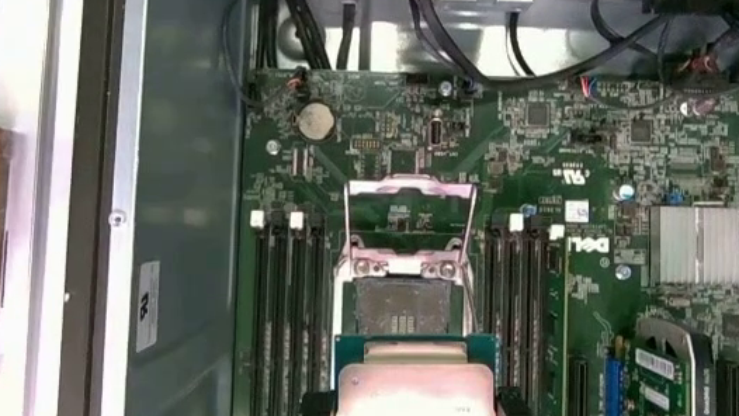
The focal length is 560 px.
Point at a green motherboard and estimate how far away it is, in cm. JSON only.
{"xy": [597, 197], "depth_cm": 30.8}
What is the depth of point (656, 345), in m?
0.263
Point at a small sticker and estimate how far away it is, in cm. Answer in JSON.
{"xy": [148, 295], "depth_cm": 19.4}
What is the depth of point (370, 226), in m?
0.306
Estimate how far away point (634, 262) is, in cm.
30.5
